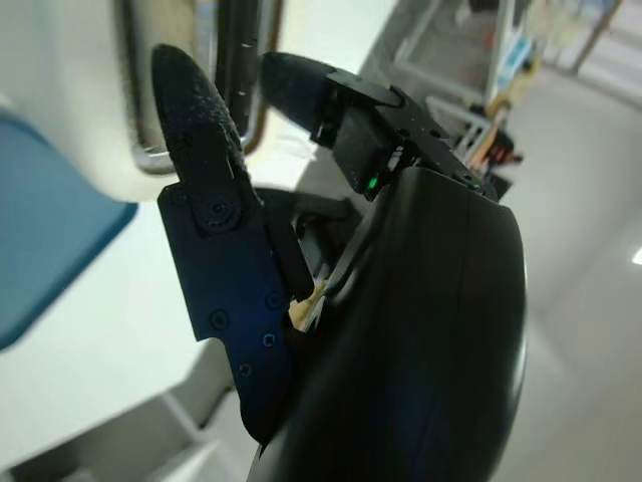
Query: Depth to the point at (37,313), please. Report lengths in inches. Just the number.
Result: 13.8
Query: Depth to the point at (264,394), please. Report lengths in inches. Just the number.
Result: 2.7
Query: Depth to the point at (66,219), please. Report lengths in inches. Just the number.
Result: 12.3
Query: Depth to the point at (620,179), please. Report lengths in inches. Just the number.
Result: 134.0
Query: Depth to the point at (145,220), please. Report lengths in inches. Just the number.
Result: 15.4
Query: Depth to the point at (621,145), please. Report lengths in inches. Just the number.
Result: 134.4
